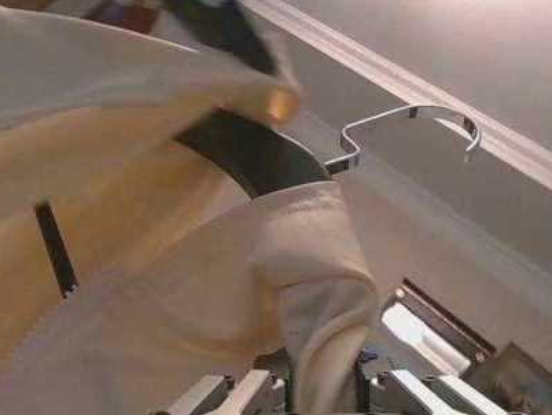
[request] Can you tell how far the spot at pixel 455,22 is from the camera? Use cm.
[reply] 255.8 cm
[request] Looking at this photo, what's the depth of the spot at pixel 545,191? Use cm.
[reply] 276.0 cm
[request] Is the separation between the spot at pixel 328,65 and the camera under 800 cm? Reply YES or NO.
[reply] YES
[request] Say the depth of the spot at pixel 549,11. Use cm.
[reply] 209.8 cm
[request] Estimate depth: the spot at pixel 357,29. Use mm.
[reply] 3233 mm
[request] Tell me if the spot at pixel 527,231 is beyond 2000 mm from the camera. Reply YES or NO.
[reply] YES
